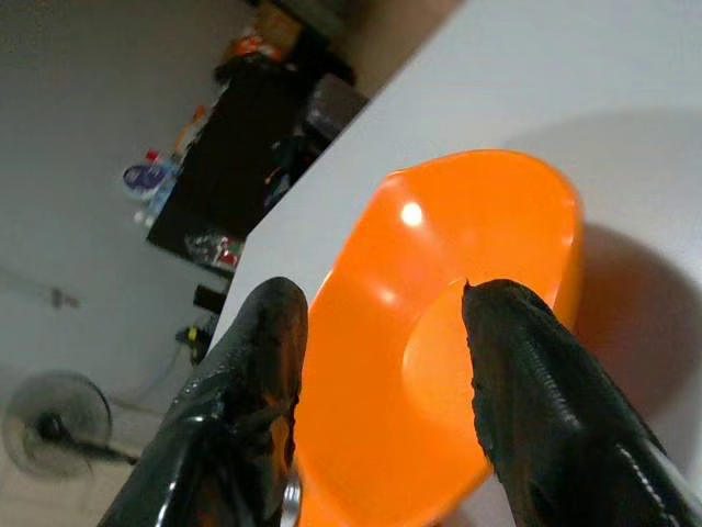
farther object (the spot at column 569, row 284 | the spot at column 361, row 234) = spot at column 361, row 234
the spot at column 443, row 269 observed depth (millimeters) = 285
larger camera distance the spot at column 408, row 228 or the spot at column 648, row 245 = spot at column 408, row 228
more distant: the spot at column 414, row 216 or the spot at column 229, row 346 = spot at column 414, row 216
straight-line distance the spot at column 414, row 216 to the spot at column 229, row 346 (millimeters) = 233
